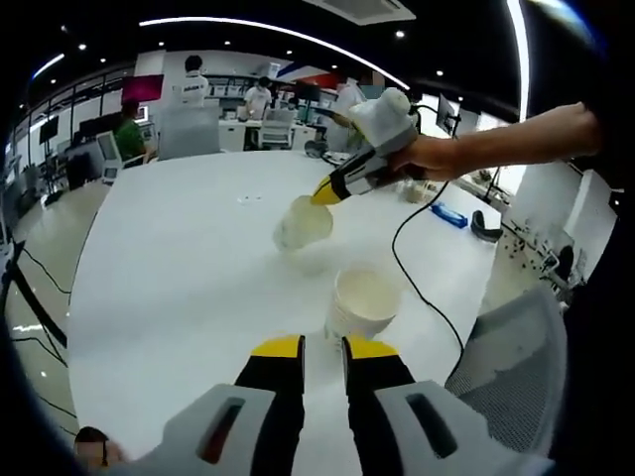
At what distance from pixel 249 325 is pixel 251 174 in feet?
2.06

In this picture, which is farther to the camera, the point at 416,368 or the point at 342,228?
the point at 342,228

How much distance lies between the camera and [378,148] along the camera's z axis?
0.774 feet

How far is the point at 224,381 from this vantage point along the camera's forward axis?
18.2 centimetres

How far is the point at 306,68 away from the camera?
4482mm

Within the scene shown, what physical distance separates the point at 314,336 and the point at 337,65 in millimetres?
6756

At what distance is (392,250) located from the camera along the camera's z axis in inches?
19.21

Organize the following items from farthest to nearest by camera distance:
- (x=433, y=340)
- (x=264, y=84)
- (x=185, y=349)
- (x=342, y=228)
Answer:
(x=264, y=84), (x=342, y=228), (x=433, y=340), (x=185, y=349)

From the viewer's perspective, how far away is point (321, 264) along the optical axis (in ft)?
1.30

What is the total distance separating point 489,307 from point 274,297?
87.51 inches

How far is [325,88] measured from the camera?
491.3cm

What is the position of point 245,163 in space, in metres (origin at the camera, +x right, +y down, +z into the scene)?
(-0.344, -0.335, 0.851)

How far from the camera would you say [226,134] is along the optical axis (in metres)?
2.34

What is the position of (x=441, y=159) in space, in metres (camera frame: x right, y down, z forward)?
(0.152, -0.101, 0.224)

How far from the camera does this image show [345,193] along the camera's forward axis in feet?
0.95

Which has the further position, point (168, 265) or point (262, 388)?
point (168, 265)

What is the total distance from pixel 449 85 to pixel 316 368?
581.5cm

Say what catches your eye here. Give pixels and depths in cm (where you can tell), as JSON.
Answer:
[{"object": "black cable", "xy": [401, 266]}, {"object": "white paper cup", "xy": [302, 224], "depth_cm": 30.1}, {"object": "round white table", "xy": [169, 268], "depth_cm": 29.5}]
